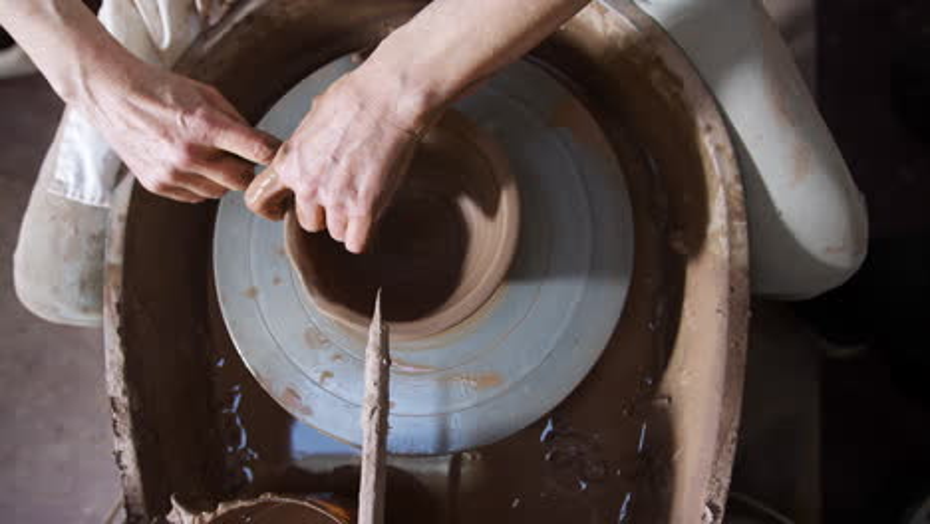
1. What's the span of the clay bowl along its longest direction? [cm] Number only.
16.5
